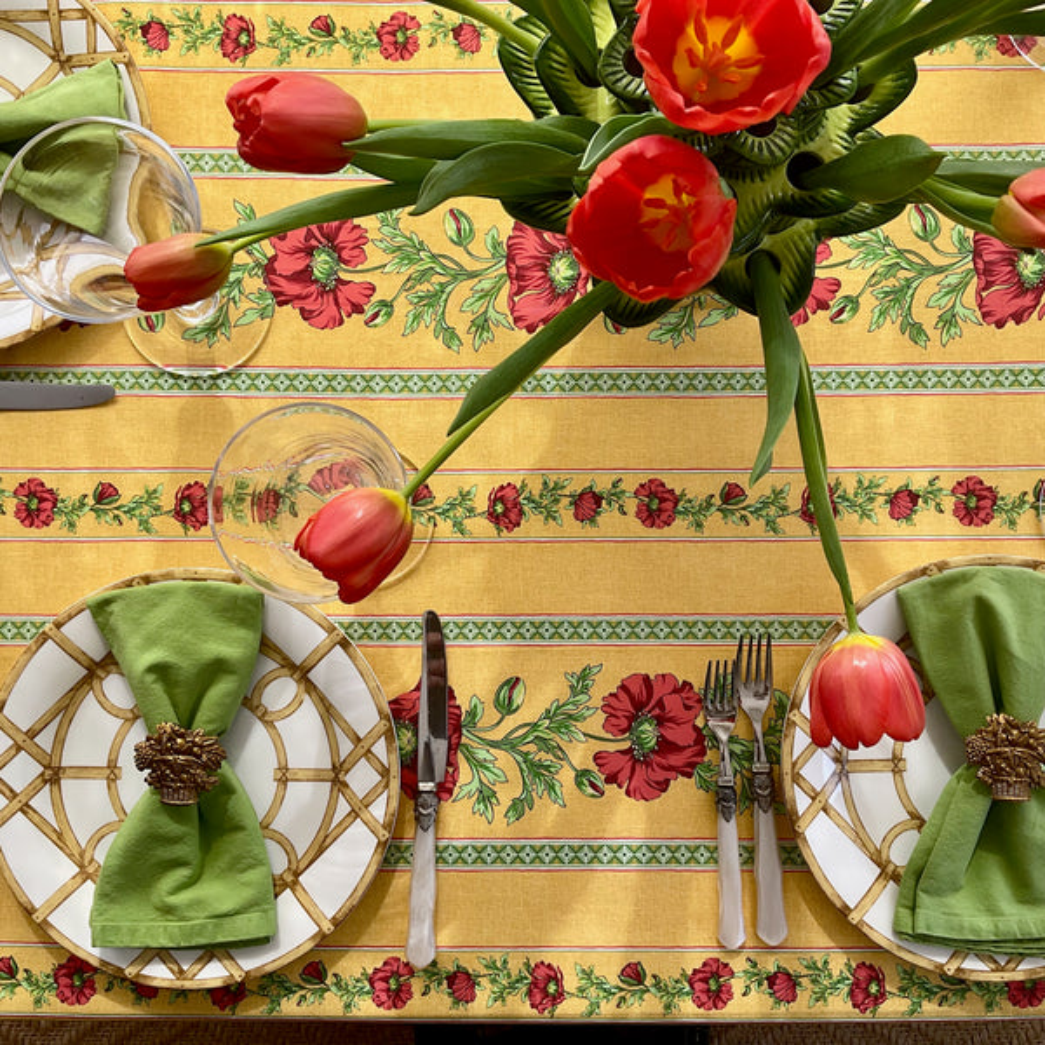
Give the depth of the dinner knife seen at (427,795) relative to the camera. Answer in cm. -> Looks like 104cm.
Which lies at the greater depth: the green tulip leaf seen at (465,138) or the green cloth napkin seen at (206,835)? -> The green cloth napkin, it's more distant.
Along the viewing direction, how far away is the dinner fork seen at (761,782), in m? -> Around 1.04m.
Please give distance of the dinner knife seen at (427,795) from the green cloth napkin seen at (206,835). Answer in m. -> The distance is about 0.14m.
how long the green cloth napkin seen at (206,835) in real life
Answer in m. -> around 0.23m
